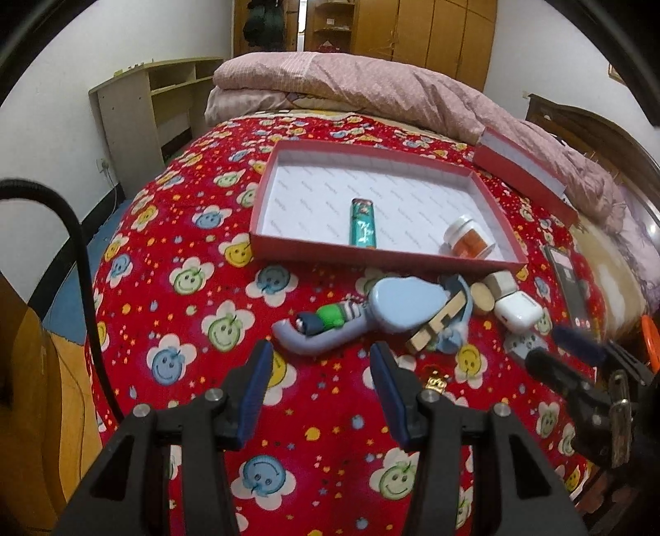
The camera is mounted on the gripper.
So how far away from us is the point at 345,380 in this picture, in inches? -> approximately 6.5 in
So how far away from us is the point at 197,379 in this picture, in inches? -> approximately 6.0 in
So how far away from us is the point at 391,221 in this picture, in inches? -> approximately 9.9 in
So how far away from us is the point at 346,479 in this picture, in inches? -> approximately 4.9 in
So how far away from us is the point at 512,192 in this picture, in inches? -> approximately 14.5 in
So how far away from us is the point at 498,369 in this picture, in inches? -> approximately 6.7 in
